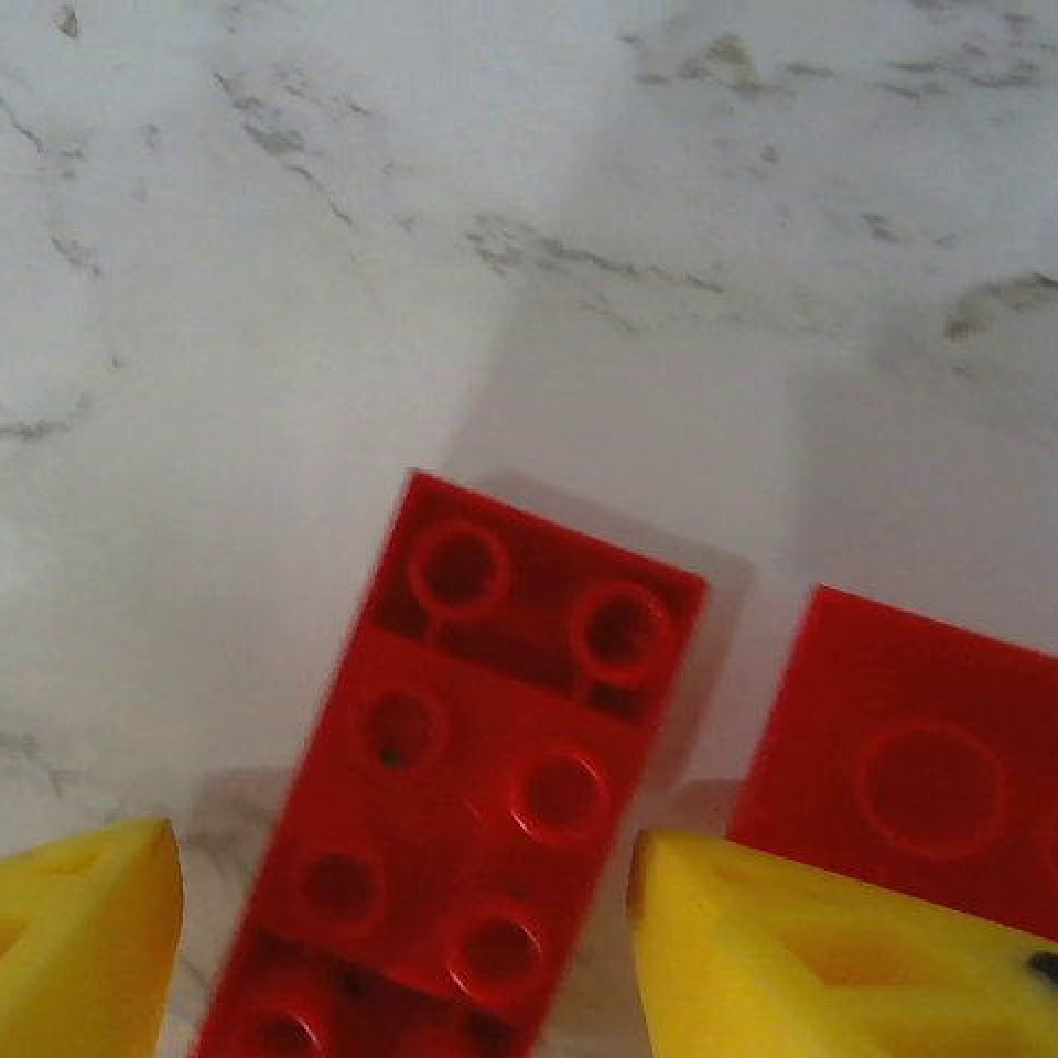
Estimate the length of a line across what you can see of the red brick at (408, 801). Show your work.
Physical span ≈ 3.1 cm
Edges: (303, 761), (601, 876)
Apparent span = √((601 − 303)² + (876 − 761)²) = 319 px
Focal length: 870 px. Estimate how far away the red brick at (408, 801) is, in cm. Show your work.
Depth = focal length × physical span ÷ apparent span = 870 × 3.1 ÷ 319 = 8.5 cm
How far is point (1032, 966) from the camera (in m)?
0.062
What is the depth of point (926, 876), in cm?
7.9
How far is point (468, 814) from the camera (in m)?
0.083
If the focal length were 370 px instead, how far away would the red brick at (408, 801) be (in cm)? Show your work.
Depth = focal length × physical span ÷ apparent span = 370 × 3.1 ÷ 319 = 3.6 cm
